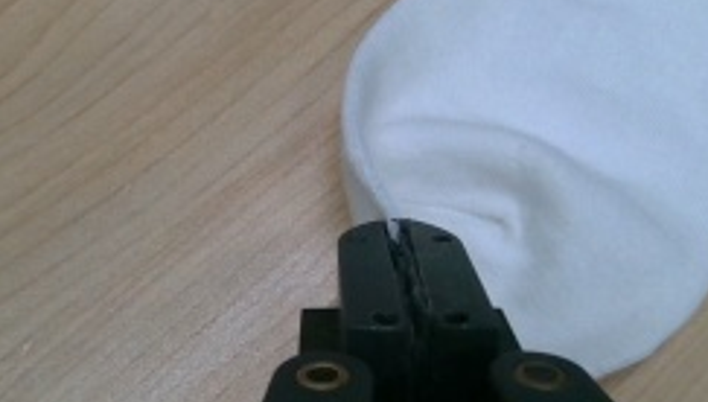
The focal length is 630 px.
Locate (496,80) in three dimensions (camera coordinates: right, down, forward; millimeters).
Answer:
(26, -22, 120)

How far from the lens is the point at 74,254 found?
0.368 ft

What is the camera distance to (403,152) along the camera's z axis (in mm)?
110

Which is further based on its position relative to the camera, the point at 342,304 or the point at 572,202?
the point at 572,202

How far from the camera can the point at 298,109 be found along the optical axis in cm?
13.0

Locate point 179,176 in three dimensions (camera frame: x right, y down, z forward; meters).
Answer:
(-0.034, -0.005, 0.121)

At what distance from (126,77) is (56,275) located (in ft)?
0.141

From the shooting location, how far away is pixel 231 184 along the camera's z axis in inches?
4.78

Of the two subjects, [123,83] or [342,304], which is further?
[123,83]

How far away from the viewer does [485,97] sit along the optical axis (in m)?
0.117

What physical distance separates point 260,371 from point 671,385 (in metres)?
0.074

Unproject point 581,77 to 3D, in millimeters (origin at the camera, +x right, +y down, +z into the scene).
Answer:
(43, -23, 123)

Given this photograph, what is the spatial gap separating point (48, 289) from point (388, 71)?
0.237 feet

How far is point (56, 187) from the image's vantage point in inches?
4.60

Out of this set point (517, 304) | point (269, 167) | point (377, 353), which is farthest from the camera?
point (269, 167)

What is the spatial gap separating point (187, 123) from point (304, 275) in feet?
0.128

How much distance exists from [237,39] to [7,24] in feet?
0.156

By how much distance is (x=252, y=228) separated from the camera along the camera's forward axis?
0.118 metres

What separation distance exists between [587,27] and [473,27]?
0.024 metres

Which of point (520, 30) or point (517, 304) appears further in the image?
point (520, 30)

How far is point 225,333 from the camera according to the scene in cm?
11.0

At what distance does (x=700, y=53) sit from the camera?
0.137 meters

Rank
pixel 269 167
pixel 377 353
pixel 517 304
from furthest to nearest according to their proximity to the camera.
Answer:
pixel 269 167 → pixel 517 304 → pixel 377 353
